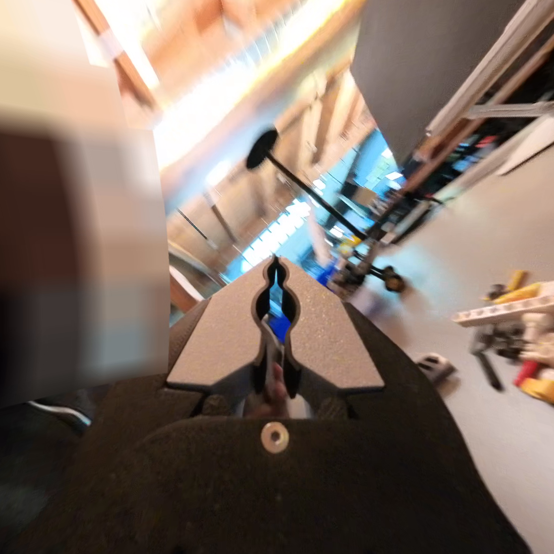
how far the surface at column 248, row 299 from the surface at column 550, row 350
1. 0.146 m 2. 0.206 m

1. 0.146 m

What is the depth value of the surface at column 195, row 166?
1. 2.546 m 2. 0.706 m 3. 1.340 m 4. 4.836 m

1. 2.546 m

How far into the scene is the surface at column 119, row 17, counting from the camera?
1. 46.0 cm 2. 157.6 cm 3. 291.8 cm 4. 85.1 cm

2. 157.6 cm

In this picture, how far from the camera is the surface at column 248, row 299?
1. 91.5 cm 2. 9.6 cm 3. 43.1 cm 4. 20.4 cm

2. 9.6 cm

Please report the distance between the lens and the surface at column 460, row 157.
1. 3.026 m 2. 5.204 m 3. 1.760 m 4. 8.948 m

3. 1.760 m

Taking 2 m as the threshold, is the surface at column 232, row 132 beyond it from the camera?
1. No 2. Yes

2. Yes

